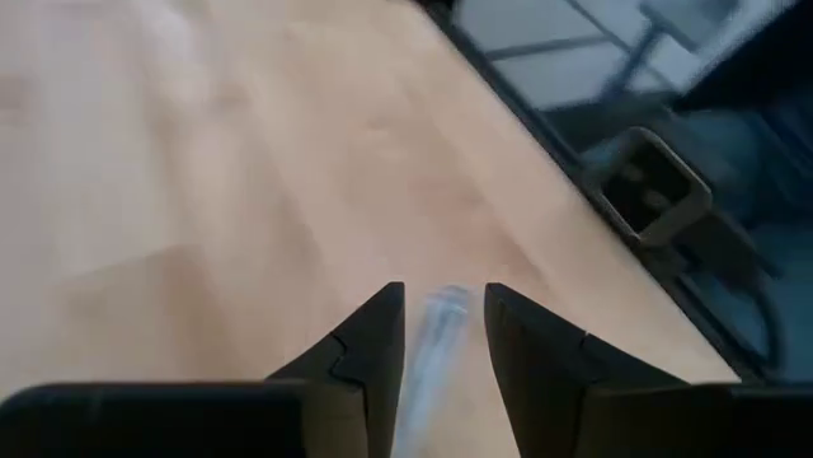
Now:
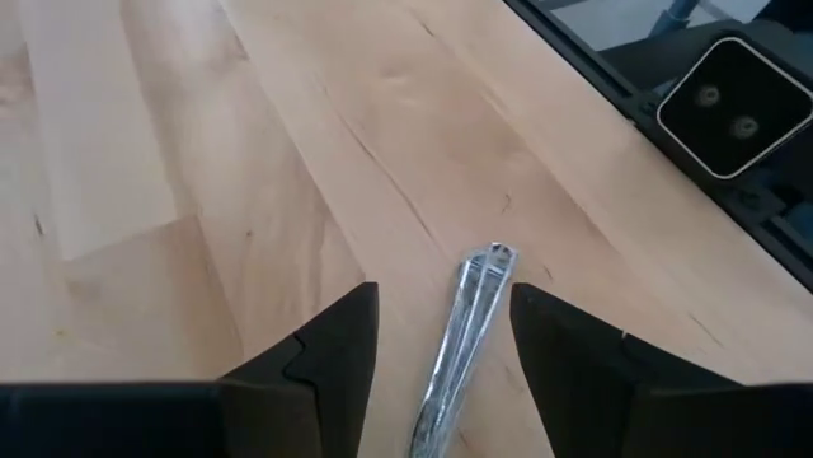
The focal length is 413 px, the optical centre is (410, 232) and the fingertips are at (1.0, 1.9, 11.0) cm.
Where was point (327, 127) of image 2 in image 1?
[317, 171]
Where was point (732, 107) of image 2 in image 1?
[650, 185]
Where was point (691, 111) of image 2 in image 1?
[620, 183]
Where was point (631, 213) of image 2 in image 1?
[569, 263]
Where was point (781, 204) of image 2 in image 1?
[687, 264]
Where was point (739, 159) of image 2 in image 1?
[655, 226]
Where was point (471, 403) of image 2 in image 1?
[434, 423]
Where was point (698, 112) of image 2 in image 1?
[625, 185]
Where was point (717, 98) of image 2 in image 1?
[640, 176]
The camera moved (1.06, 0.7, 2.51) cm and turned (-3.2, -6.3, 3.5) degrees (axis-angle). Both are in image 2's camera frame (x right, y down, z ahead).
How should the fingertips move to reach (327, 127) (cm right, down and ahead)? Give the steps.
Match in image 1: (317, 171)
Lens distortion: small
Without the rotation = (317, 171) rotated by (3.2, 6.3, -3.5) degrees = (359, 153)
Shift in x = 359 − 327 = 32 px
Pixels from centre = 359 − 410 = -51 px
Depth = (focal length × move right − pixels from centre × move ahead) ÷ shift = (413 × 1.06 − (-51) × 2.51) ÷ 32 = (437.78 − (-128.01)) ÷ 32 = 565.79 ÷ 32 = 17.7 cm
Right of the camera = (x − centre x) × depth ÷ focal length = (327 − 410) × 17.7 ÷ 413 = -3.6 cm
Down from the camera = (y − centre y) × depth ÷ focal length = (127 − 232) × 17.7 ÷ 413 = -4.5 cm
From the fingertips = (right, down, depth) − fingertips = (-3.6, -4.5, 17.7) − (1.0, 1.9, 11.0) = (-4.6, -6.4, 6.7) cm
Would closing now pinch that exact spot? no
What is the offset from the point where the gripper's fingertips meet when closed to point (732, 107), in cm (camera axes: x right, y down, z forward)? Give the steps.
Match in image 1: (650, 185)
Lens distortion: small
Without the rotation = (650, 185) rotated by (3.2, 6.3, -3.5) degrees = (713, 140)
Shift in y = 140 − 107 = 33 px
Pixels from centre = 140 − 232 = -92 px
Depth = (focal length × move down − pixels from centre × move ahead) ÷ shift = (413 × 0.7 − (-92) × 2.51) ÷ 33 = (289.1 − (-230.92)) ÷ 33 = 520.02 ÷ 33 = 15.8 cm
Right of the camera ≈ 12.5 cm
Down from the camera ≈ -4.9 cm
From the fingertips = (right, down, depth) − fingertips = (12.5, -4.9, 15.8) − (1.0, 1.9, 11.0) = (11.5, -6.8, 4.8) cm
Would closing now pinch that exact spot? no
